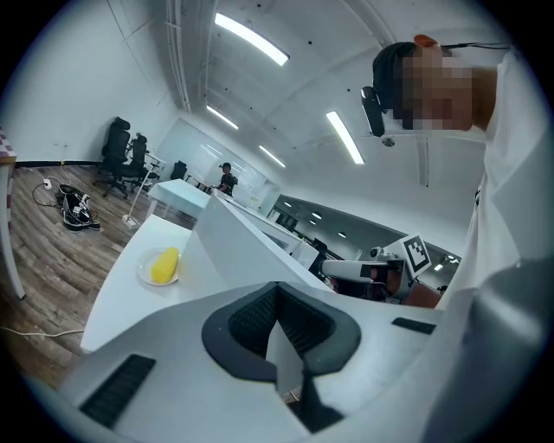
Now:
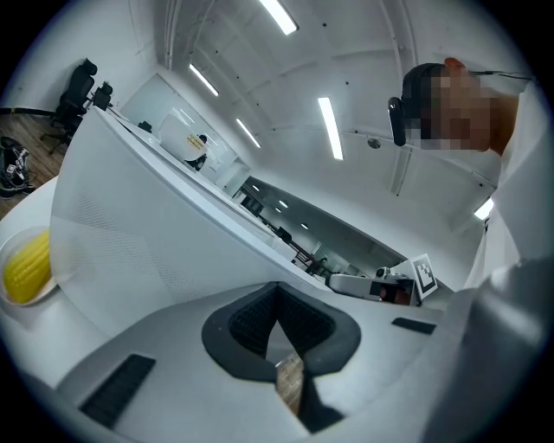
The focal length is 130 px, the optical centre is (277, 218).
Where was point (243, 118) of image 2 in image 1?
[265, 144]
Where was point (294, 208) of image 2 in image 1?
[328, 219]
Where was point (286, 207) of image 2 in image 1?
[320, 218]
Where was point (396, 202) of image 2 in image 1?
[427, 193]
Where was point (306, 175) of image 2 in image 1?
[334, 184]
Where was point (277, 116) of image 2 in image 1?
[295, 135]
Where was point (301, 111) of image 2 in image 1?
[315, 126]
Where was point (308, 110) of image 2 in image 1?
[320, 124]
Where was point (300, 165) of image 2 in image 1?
[326, 176]
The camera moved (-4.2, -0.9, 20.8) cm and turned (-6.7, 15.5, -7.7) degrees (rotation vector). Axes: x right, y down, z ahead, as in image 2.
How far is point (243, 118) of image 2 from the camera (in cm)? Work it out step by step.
Match in image 1: (265, 144)
Lens distortion: too large to triangulate
Depth: about 425.0 cm
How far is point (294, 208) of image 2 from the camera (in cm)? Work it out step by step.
Match in image 1: (328, 219)
Lens distortion: small
Corrected for the turn = (328, 219) rotated by (6.7, -15.5, 7.7) degrees = (291, 208)
Disparity in x = 291 - 294 = -3 px, too small to triangulate
Depth: about 509.5 cm
